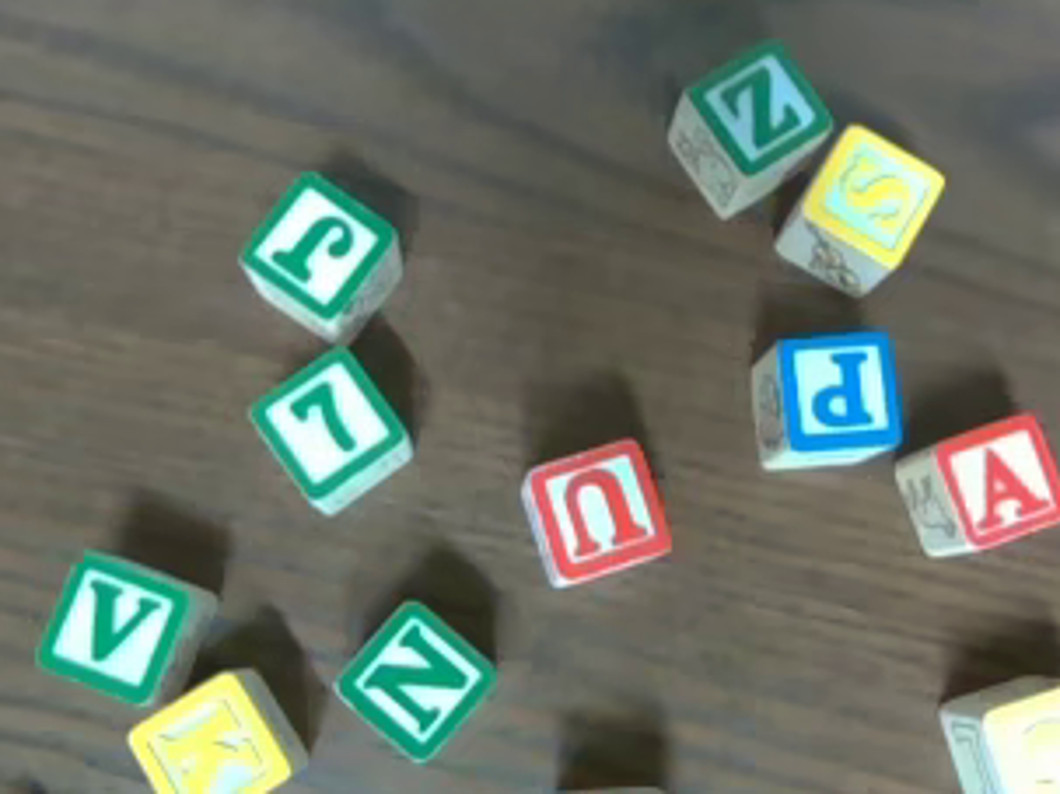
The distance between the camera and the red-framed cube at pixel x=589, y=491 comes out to 29 cm.
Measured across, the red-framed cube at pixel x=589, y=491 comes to 3 cm.
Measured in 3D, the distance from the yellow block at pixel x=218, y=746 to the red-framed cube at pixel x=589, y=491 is 11 cm.
